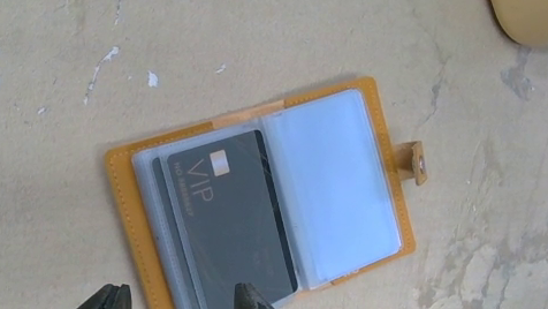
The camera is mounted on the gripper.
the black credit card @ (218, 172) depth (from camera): 23.1 cm
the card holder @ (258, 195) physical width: 9.7 cm
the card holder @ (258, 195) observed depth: 24.1 cm
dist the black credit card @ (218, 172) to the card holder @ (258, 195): 2.5 cm
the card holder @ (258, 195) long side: 15.4 cm
